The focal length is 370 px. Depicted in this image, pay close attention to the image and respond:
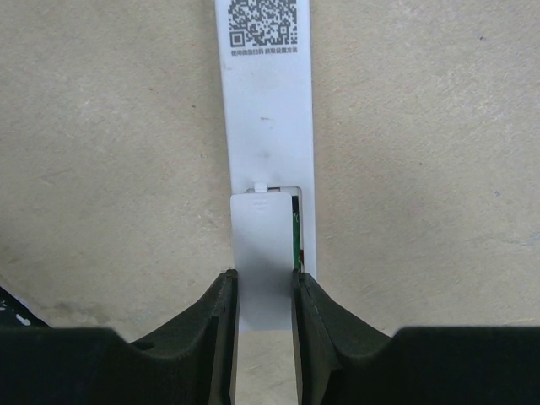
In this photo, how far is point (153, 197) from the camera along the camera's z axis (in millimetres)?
177

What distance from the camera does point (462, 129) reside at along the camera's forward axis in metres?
0.168

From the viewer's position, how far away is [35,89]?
0.533 ft

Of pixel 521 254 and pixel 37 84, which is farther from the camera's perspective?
pixel 521 254

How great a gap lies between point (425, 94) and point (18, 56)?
0.179 metres

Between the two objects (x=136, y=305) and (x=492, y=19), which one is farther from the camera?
(x=136, y=305)

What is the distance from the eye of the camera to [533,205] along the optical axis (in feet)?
0.585

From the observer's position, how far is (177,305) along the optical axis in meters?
0.195

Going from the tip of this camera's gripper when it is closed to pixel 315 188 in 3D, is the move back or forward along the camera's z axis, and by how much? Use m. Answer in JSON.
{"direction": "forward", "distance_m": 0.028}

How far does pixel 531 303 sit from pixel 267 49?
0.190 m

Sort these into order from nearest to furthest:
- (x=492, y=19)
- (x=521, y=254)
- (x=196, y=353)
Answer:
(x=196, y=353), (x=492, y=19), (x=521, y=254)

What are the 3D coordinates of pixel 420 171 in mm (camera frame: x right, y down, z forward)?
(71, -15, 173)

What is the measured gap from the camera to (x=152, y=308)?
0.195 m

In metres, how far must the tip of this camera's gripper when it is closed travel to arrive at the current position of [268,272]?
0.003

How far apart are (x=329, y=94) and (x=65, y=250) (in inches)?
5.94

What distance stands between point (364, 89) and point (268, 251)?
83 millimetres

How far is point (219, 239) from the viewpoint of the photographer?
18.3 centimetres

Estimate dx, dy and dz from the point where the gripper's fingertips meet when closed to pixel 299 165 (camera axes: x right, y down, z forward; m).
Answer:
(0.013, -0.043, 0.003)

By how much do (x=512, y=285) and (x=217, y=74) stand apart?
0.605 ft

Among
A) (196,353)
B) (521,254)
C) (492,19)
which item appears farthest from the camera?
(521,254)

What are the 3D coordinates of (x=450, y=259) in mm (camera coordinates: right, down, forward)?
(93, 29, 187)

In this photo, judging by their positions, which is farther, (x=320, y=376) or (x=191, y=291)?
(x=191, y=291)

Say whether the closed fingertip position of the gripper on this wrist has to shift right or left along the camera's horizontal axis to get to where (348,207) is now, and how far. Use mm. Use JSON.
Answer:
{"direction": "right", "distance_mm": 39}

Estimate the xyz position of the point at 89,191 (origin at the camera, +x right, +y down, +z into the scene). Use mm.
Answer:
(-87, -5, 176)

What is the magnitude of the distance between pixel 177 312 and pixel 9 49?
0.476 feet

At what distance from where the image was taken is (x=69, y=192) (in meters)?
0.176

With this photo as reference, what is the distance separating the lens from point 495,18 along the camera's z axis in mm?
154
